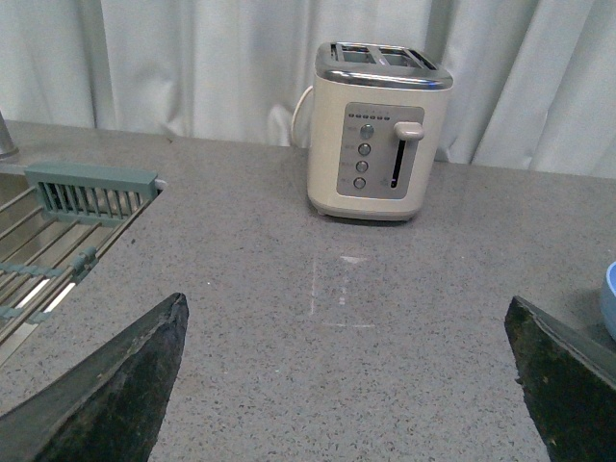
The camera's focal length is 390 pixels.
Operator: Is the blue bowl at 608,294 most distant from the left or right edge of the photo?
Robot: left
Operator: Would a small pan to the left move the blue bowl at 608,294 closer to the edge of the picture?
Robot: yes
